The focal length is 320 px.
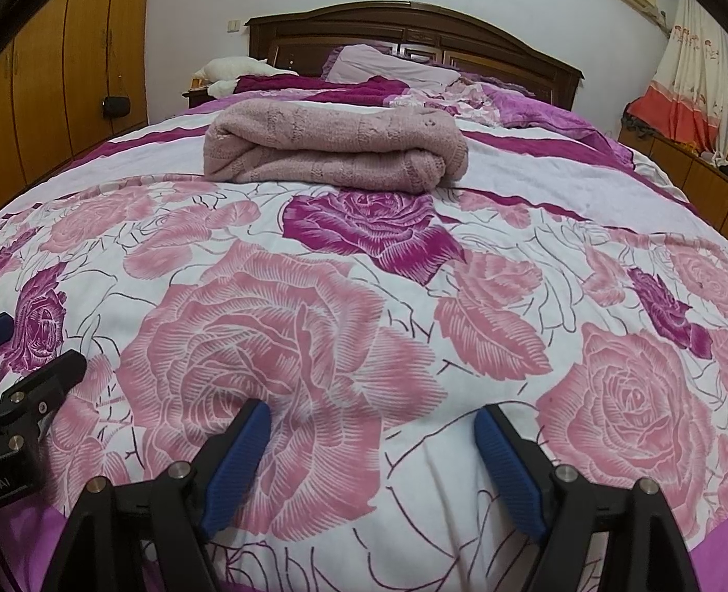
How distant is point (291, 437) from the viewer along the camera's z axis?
0.302ft

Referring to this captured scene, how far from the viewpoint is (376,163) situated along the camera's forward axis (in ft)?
0.741

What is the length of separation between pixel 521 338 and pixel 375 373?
0.066m

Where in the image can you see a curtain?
[689, 77]

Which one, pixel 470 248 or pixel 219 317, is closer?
pixel 219 317

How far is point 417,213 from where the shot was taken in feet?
0.657

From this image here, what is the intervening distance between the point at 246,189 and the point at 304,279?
13.2cm

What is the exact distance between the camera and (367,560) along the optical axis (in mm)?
65

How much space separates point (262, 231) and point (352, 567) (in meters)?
0.163

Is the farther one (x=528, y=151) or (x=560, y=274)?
(x=528, y=151)

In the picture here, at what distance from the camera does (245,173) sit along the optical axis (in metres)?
0.237

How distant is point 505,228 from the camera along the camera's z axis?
0.675ft

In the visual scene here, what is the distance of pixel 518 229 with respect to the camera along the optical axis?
0.674 ft

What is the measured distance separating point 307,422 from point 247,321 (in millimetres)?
48

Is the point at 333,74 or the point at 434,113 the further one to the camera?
the point at 333,74

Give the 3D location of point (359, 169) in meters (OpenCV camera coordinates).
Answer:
(-0.004, -0.095, 0.227)

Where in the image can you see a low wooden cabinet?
(719,191)

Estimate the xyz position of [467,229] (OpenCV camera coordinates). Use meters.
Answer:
(0.066, -0.044, 0.196)

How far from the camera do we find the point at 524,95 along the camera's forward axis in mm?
1390
